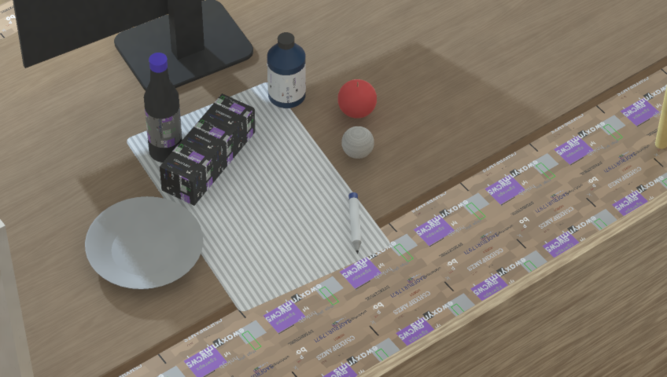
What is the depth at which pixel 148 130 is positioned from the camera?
3.45 m

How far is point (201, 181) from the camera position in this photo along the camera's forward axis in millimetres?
3411

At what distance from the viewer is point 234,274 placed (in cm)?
333.3

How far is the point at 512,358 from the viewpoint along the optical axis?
10.456 ft

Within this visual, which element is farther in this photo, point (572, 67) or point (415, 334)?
point (415, 334)

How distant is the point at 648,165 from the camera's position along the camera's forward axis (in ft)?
14.80

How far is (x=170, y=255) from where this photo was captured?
3.35 m

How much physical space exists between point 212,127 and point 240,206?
14.7 cm

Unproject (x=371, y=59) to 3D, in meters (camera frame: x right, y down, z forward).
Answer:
(0.070, -0.237, 3.654)

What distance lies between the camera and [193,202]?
3.42 metres

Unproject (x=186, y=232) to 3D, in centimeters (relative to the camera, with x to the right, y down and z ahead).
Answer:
(-24.9, 7.4, 337.6)

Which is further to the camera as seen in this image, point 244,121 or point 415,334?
point 415,334

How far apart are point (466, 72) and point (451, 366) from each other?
2.449 feet

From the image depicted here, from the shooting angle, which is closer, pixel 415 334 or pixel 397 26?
pixel 397 26

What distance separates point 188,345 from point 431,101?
90.5 cm

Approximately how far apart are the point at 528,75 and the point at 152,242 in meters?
0.77

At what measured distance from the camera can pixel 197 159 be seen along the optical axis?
3.41 metres
